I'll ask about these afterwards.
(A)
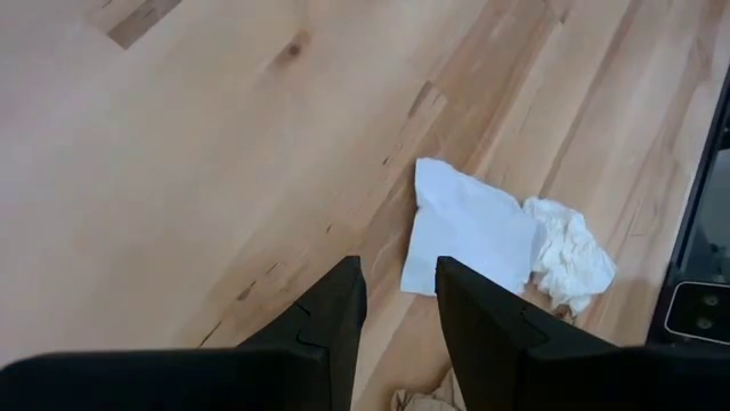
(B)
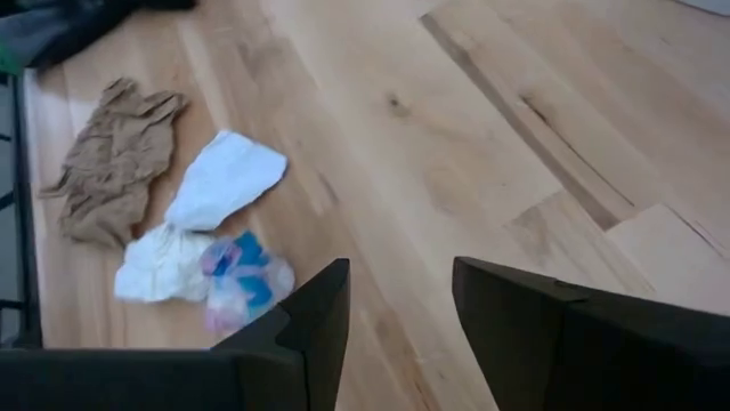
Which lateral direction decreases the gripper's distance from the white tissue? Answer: Left.
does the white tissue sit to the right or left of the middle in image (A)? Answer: Right.
